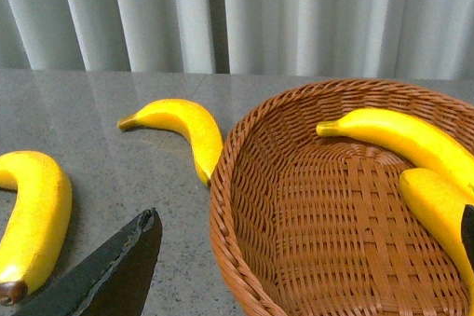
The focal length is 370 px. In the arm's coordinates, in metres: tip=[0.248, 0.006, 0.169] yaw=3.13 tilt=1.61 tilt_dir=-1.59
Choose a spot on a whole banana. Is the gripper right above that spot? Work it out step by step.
Whole banana: pixel (409, 139)
Spot straight below the gripper: below the image
Error right in the image ≈ 0.125 m
Error up in the image ≈ 0.238 m
Image right, in the arm's axes = (cos(yaw), sin(yaw)) = (cos(3.13), sin(3.13)) = (-1.000, 0.012)
Image up, in the arm's axes = (-sin(yaw), cos(yaw)) = (-0.012, -1.000)
Move = error right * image right + error up * image up = 0.125 * (-1.000, 0.012) + 0.238 * (-0.012, -1.000) = (-0.128, -0.236) m
Goal = tip + move = (0.248, 0.006) + (-0.128, -0.236) = (0.120, -0.230) m
Length of the move = sqrt((-0.128)^2 + (-0.236)^2) = 0.268 m
Lined up (within 0.02 m)? 0.268 >= 0.02, so no
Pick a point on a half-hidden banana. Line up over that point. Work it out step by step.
Half-hidden banana: pixel (441, 213)
Spot straight below the gripper: below the image
Error right in the image ≈ 0.115 m
Error up in the image ≈ 0.134 m
Image right, in the arm's axes = (cos(yaw), sin(yaw)) = (cos(3.13), sin(3.13)) = (-1.000, 0.012)
Image up, in the arm's axes = (-sin(yaw), cos(yaw)) = (-0.012, -1.000)
Move = error right * image right + error up * image up = 0.115 * (-1.000, 0.012) + 0.134 * (-0.012, -1.000) = (-0.117, -0.133) m
Goal = tip + move = (0.248, 0.006) + (-0.117, -0.133) = (0.131, -0.127) m
Length of the move = sqrt((-0.117)^2 + (-0.133)^2) = 0.177 m
Lined up already (within 0.02 m)? 0.177 >= 0.02, so no
